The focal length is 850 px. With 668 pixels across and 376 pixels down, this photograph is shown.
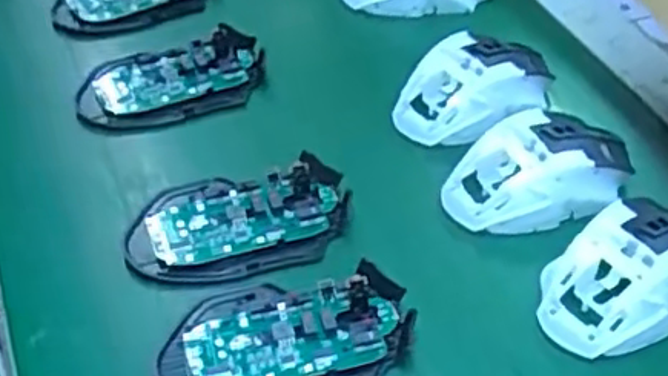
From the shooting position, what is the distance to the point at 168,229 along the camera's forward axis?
0.461m

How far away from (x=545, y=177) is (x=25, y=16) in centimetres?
39.0

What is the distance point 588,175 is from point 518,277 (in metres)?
0.072

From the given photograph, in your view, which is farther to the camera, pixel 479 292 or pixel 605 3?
pixel 605 3

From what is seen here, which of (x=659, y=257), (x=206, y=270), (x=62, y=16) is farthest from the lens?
(x=62, y=16)

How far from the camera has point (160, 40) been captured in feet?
1.943

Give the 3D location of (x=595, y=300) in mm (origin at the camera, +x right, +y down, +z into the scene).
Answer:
(130, 56, 412)

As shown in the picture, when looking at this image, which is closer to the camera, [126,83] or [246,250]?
[246,250]

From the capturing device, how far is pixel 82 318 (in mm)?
435

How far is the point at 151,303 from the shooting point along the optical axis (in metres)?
0.437

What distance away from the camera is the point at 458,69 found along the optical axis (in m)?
0.534

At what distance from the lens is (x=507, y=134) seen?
1.577 feet

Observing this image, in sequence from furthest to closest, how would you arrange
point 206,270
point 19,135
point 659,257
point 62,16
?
point 62,16, point 19,135, point 206,270, point 659,257

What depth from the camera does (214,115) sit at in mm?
547

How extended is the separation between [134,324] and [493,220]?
19.4 centimetres

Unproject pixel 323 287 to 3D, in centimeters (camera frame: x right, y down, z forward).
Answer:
(-0.5, 4.9, 42.0)

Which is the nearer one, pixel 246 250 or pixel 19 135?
pixel 246 250

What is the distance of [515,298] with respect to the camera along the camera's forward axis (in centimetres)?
44.0

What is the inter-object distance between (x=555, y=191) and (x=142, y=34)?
0.308m

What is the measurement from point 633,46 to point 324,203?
0.905 feet

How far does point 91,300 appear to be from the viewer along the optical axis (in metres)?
0.443

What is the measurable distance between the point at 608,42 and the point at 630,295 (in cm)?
26.5

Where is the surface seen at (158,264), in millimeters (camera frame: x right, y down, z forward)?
(-88, 40, 449)
